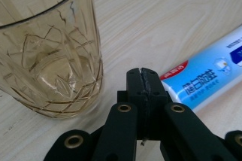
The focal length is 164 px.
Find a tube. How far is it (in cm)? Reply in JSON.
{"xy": [225, 59], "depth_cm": 15.2}
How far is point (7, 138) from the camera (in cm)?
13.0
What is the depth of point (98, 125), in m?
0.136
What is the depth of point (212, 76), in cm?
14.5
